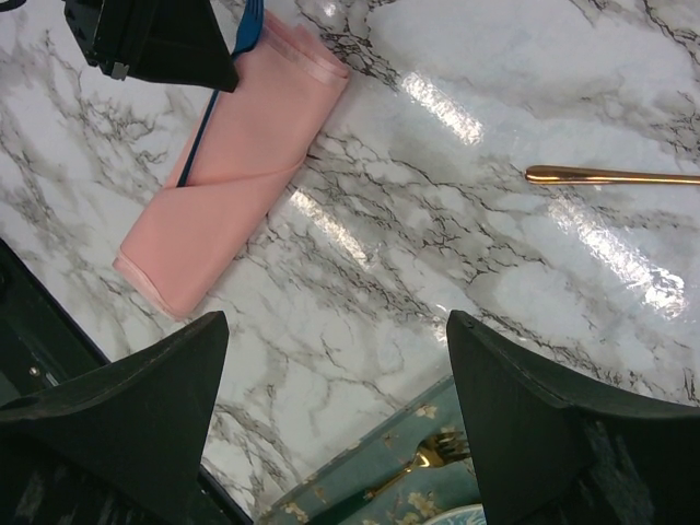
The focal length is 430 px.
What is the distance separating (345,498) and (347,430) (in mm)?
60

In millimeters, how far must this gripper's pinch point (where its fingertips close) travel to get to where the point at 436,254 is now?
169

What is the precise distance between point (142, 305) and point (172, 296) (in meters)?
0.07

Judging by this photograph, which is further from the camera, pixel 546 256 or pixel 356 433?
pixel 356 433

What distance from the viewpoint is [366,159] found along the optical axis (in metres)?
0.31

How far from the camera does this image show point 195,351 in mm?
118

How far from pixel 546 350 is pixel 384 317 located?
0.374ft

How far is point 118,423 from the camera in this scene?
0.265 ft

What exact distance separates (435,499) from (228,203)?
0.28 meters

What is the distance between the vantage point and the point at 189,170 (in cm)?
34.3

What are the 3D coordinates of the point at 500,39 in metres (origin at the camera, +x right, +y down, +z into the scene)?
(0.092, -0.140, 0.266)

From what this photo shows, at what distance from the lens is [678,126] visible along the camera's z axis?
0.24 m

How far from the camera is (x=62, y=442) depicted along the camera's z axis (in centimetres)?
6.5

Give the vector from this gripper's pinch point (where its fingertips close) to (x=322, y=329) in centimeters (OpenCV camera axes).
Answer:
(-1.9, 3.2, 19.6)

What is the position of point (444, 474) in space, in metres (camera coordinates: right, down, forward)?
(0.069, 0.158, 0.322)

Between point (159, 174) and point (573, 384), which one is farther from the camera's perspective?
point (159, 174)

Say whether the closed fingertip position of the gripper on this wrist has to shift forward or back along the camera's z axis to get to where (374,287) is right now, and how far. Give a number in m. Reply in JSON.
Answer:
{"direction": "forward", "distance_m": 0.174}

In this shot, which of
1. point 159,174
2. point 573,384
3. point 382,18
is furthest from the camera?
point 159,174

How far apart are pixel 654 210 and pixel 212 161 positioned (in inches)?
11.93

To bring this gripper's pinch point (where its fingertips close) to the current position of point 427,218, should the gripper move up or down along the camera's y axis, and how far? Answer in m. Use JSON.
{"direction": "up", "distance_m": 0.052}

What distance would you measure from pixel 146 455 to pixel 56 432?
0.03m

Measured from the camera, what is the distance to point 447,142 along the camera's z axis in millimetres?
287

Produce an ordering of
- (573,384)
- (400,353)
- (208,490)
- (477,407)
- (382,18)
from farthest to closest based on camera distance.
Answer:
(208,490) → (400,353) → (382,18) → (477,407) → (573,384)

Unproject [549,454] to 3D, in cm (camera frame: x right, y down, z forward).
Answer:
(3.4, 3.2, 7.2)

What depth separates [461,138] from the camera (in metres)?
0.28

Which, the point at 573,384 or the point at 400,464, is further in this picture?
the point at 400,464

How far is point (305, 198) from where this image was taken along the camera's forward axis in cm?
33.0
